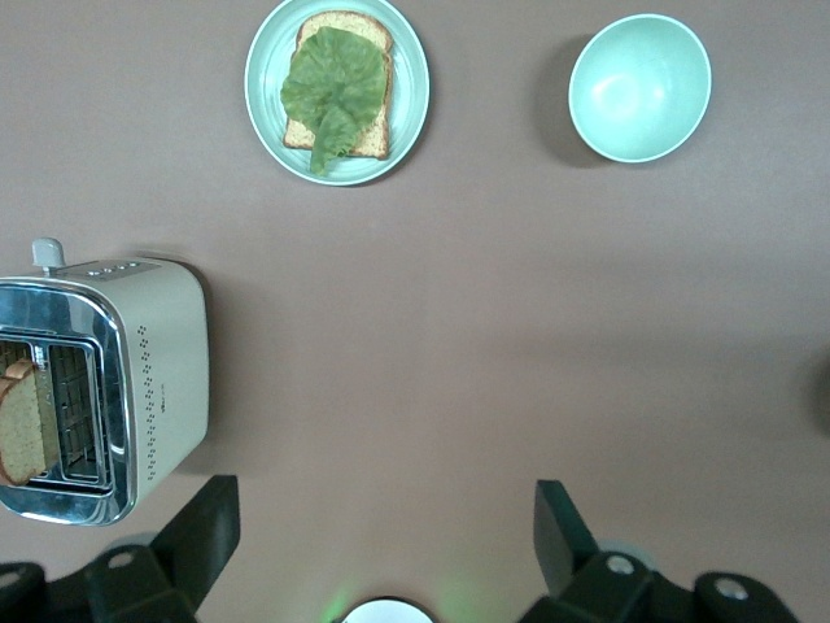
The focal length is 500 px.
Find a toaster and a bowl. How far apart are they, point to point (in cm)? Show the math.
Toaster: at (110, 331), depth ~ 45.0 cm
Bowl: at (641, 78), depth ~ 52.3 cm
Difference in the image plane ~ 57.5 cm
Depth difference = 52.3 - 45.0 = 7.3 cm
Distance = sqrt(difference in the image plane**2 + depth difference**2) = sqrt(57.5**2 + 7.3**2) = 58.0 cm
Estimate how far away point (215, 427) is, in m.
0.66
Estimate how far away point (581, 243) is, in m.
0.58
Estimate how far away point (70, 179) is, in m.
0.60
